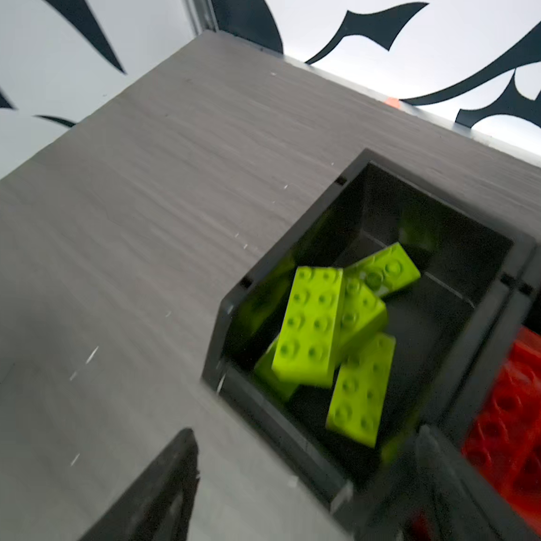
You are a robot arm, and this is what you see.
What 3D move, in the hand's own frame, puts the fingertips on the black tray located at (x=378, y=207)? Answer in centimeters. Roughly is fine. Approximately 6 centimetres to the right, 1 centimetre up and 17 centimetres forward.
Determine how far the end effector tips are from the green brick located at (x=359, y=394). Answer in centimeters. Roughly is fine. The gap is 12 centimetres.
